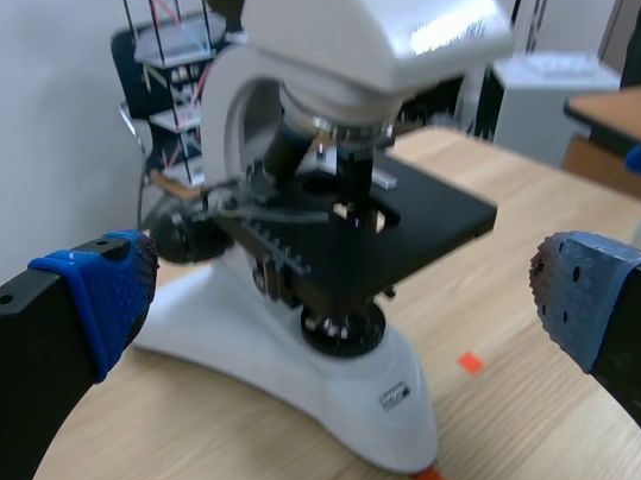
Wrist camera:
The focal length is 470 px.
### Where in the image do you see the microscope, and how far from the camera (in inches)?
[315, 357], 13.4 inches

### Which is nearer to the camera, would you say: pixel [516, 126] or pixel [225, 448]?
Pixel [225, 448]

### Report the depth value at pixel [390, 436].
12.5 inches

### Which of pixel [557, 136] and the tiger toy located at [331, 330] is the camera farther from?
I don't see the tiger toy anywhere in the frame.

